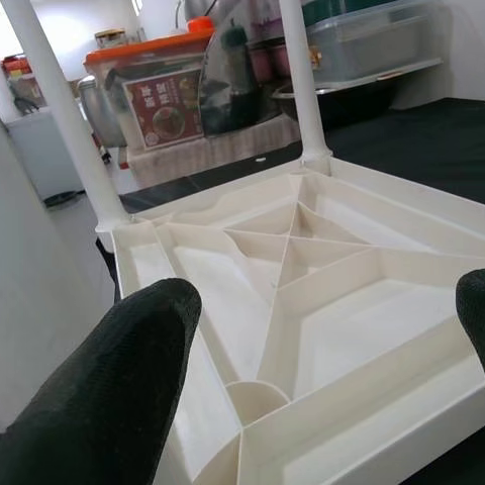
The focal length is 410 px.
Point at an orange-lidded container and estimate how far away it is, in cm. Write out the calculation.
Position in the image: (148, 86)
Edge pixels: (148, 42), (170, 143)
Apparent span = √((170 - 148)² + (143 - 42)²) = 103 px
Physical span ≈ 26.4 cm
Distance = focal length · physical span / apparent span = 410 · 26.4 / 103 = 105.1 cm
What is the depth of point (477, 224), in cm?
37.5
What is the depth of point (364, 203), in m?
0.497
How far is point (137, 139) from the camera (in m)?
1.145
